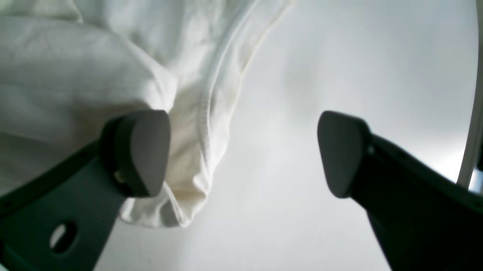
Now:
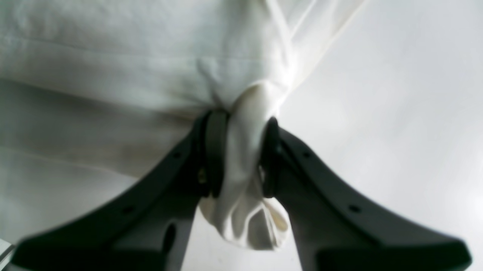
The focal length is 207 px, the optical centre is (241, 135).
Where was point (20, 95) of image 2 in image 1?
out of view
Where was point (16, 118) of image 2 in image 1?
out of view
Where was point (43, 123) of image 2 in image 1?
out of view
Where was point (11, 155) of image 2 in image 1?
out of view
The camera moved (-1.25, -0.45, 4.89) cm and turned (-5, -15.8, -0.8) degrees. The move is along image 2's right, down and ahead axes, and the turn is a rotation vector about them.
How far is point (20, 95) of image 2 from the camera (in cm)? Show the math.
Same point in image 1: out of view, so can't triangulate
Depth by eye ≈ 11.5 cm
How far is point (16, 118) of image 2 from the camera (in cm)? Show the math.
Same point in image 1: out of view, so can't triangulate
Depth by eye ≈ 11.6 cm
